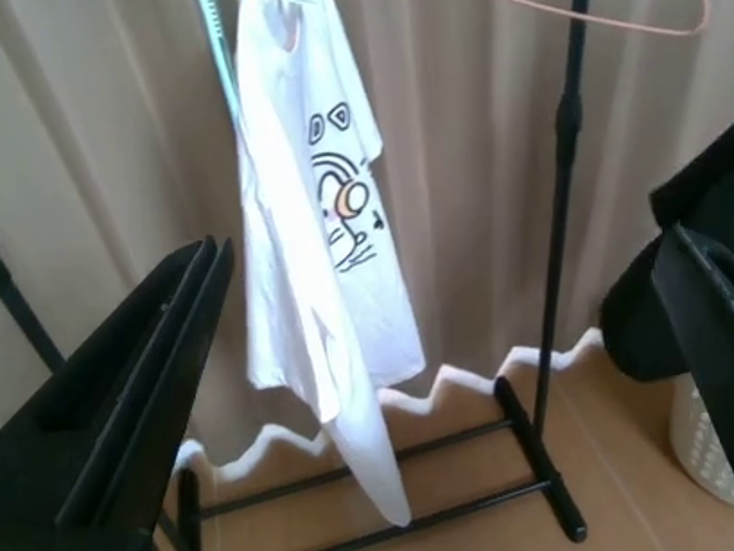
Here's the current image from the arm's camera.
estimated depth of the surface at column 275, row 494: 1.291 metres
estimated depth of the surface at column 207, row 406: 1.245 metres
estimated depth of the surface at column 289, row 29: 0.579 metres
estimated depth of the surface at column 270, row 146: 0.451 metres
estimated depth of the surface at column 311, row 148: 0.713 metres
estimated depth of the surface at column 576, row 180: 1.100 metres
